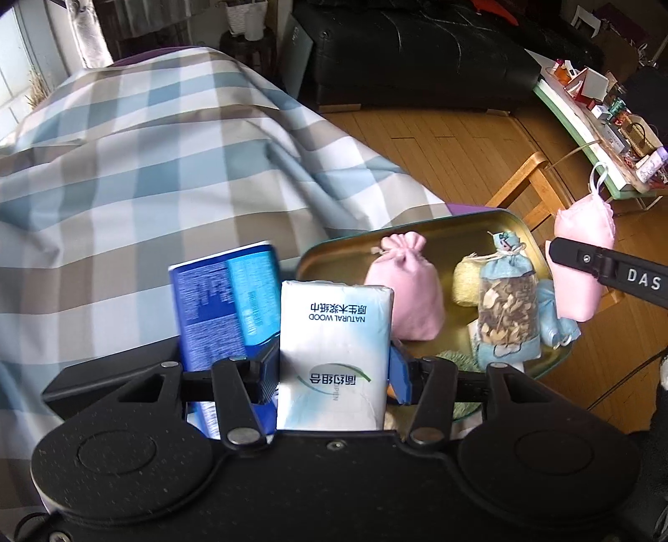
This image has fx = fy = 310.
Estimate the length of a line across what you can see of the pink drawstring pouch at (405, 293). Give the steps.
Real size ≈ 10.9 cm
Edge pixels: (386, 236), (422, 341)
Apparent size = √((422 - 386)² + (341 - 236)²) = 111 px
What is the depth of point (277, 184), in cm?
35.7
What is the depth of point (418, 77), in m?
0.873
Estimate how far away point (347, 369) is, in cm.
12.9
